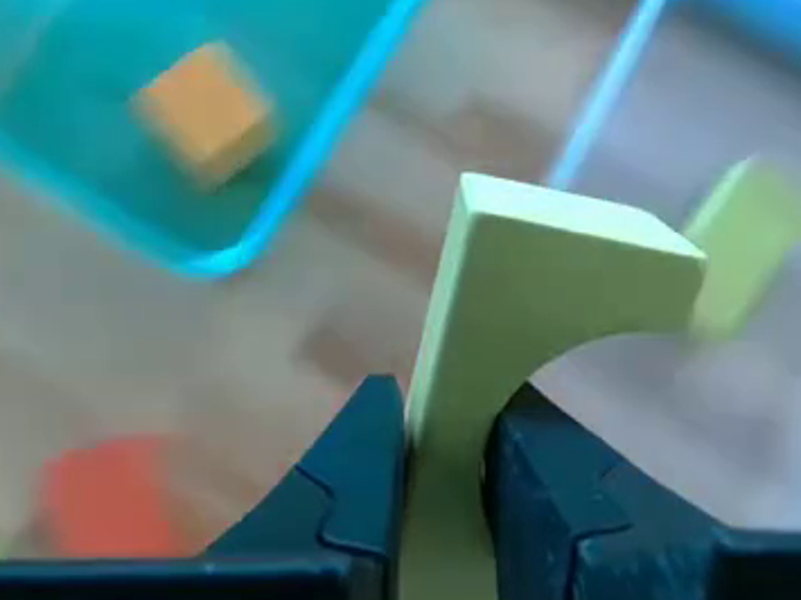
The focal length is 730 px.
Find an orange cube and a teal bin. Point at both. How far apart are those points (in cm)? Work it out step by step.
Orange cube: at (197, 109), depth ~ 22.5 cm
Teal bin: at (307, 143), depth ~ 25.9 cm
Gap in the image plane ~ 3.2 cm
Depth gap = 25.9 - 22.5 = 3.4 cm
Distance = sqrt(gap in the image plane**2 + depth gap**2) = sqrt(3.2**2 + 3.4**2) = 4.7 cm
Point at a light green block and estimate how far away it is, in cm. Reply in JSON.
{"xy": [531, 332], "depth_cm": 8.2}
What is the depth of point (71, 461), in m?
0.22
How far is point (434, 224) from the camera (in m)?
0.26
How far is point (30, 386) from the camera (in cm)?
23.8
